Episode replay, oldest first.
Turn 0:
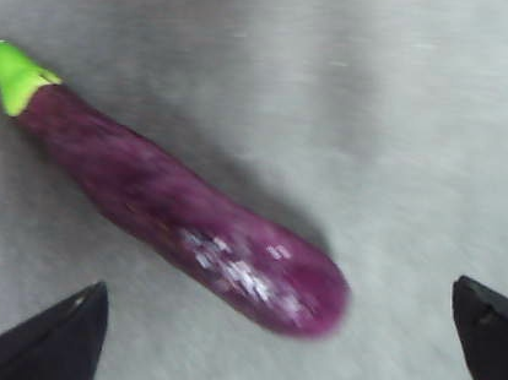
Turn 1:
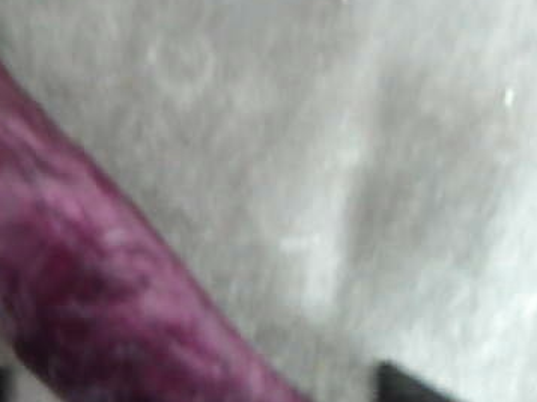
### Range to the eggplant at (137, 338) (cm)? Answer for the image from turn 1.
11.5

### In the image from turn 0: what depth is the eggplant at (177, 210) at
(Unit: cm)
20.6

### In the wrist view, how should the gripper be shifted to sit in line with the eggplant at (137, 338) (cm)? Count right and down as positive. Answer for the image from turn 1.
(-0.9, -1.7)

